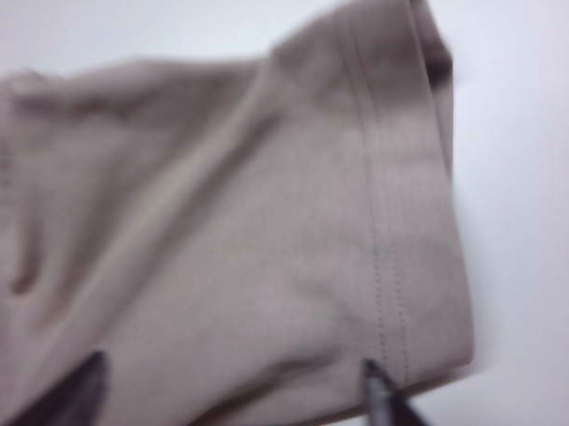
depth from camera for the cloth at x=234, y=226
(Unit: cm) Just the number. 16
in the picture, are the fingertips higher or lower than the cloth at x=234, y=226 lower
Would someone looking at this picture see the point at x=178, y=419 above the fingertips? no
